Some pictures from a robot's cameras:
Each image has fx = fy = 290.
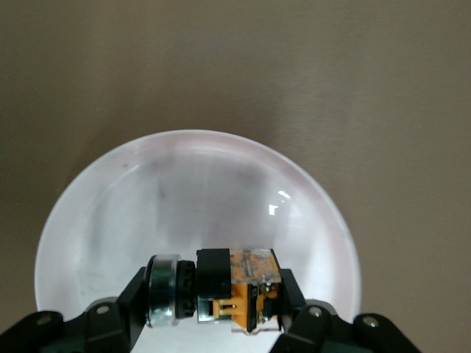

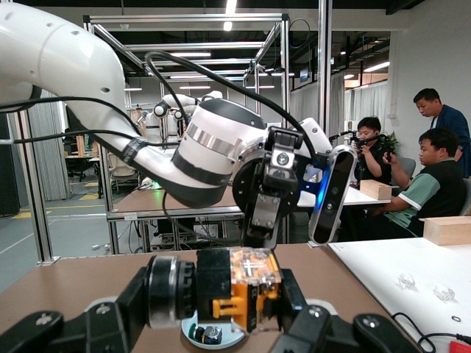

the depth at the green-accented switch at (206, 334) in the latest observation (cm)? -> 70.2cm.
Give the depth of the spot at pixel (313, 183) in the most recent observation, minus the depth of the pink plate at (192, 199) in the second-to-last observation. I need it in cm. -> 14.2cm.
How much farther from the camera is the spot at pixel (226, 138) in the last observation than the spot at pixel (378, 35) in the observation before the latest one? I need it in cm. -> 17.5cm.
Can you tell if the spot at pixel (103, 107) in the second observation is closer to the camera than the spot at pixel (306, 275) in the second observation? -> Yes.
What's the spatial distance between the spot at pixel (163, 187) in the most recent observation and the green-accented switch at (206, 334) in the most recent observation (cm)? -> 49.4cm.
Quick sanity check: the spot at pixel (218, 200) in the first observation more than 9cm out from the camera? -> Yes.
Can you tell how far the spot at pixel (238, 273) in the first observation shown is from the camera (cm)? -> 13.3cm.
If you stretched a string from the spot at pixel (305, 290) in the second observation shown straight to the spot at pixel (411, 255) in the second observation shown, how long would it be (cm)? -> 52.6cm.
